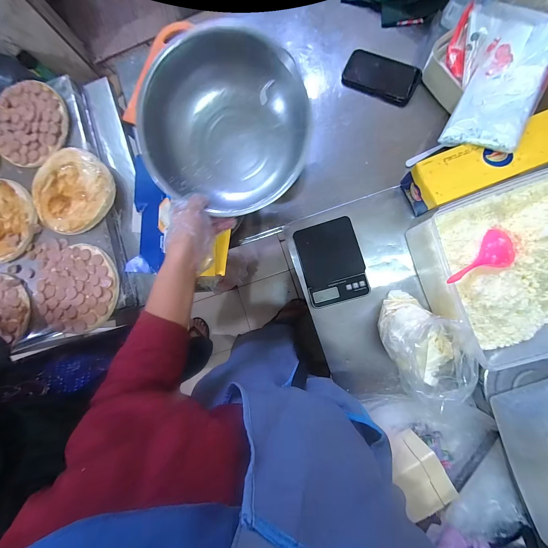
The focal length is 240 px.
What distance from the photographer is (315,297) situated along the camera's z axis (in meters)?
0.539

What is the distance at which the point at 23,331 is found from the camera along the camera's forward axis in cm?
57.3

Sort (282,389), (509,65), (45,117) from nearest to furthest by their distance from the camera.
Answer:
(282,389) < (509,65) < (45,117)

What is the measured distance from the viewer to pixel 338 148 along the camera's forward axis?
0.592m

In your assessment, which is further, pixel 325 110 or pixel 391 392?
pixel 325 110

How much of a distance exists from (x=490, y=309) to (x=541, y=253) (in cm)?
13.0

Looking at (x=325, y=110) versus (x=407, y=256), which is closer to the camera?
(x=407, y=256)

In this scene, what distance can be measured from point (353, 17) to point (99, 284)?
0.877 m

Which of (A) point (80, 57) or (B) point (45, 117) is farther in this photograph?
(A) point (80, 57)

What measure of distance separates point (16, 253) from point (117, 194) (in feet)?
0.903

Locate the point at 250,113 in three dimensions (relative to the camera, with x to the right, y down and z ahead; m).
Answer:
(-0.041, -0.283, 0.429)

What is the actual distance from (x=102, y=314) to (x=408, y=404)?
2.257 ft

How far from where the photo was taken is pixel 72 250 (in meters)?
0.556

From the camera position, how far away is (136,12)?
4.183 feet

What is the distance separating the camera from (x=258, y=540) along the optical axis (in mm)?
146

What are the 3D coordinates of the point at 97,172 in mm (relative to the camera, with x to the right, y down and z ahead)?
(-408, -233, 564)

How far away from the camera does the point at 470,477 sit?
48.2cm

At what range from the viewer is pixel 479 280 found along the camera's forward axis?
1.382ft

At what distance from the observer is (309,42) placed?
23.67 inches

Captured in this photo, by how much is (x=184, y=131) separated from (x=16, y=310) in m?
0.568

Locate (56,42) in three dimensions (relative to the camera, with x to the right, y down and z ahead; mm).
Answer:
(-972, -1036, 1093)

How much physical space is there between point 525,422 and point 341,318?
1.134ft

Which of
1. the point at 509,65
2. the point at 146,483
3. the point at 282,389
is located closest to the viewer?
the point at 146,483
